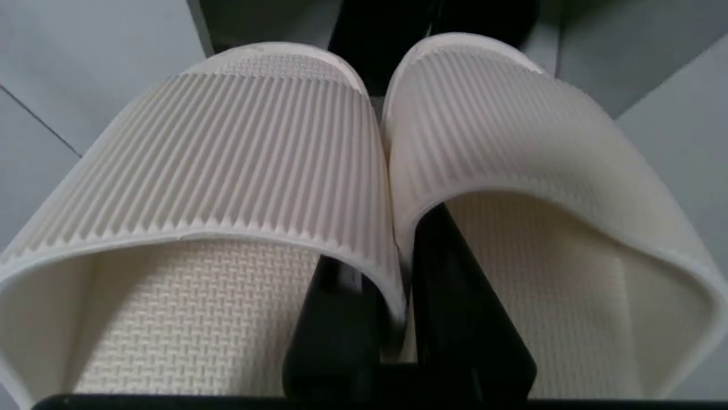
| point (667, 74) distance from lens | 27.7 centimetres |
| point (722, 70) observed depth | 23.3 centimetres |
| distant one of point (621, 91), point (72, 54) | point (72, 54) |
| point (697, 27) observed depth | 26.1 centimetres |
